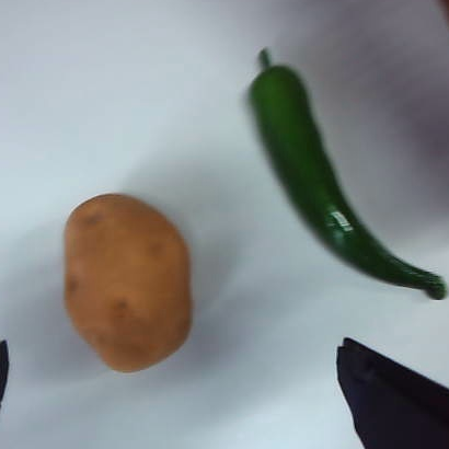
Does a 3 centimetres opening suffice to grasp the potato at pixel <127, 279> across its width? No.
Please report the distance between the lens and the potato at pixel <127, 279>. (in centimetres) Around 21.7 centimetres.
